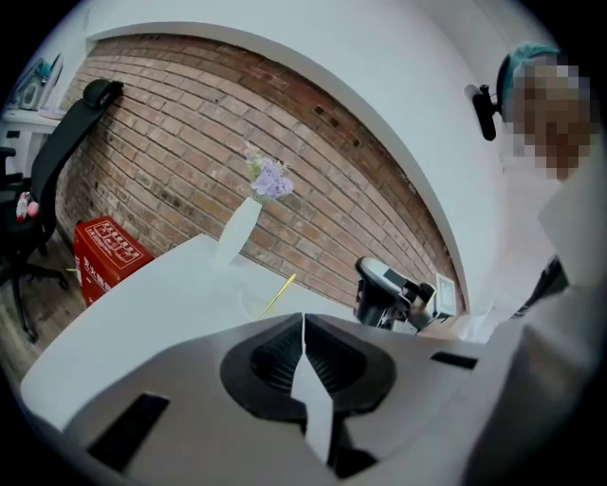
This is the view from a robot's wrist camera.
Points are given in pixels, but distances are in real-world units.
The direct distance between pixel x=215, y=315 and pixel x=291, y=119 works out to 0.65 m.
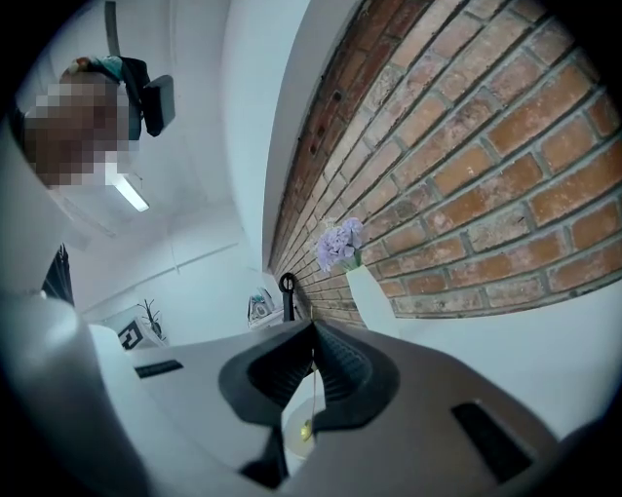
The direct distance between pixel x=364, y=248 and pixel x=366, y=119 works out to 0.36 m.
